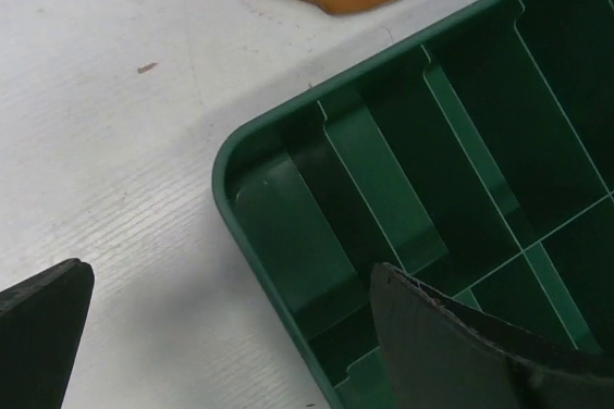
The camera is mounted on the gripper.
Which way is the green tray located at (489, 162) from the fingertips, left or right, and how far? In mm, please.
Right by 163 millimetres

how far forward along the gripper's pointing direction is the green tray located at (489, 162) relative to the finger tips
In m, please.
About 0.141 metres

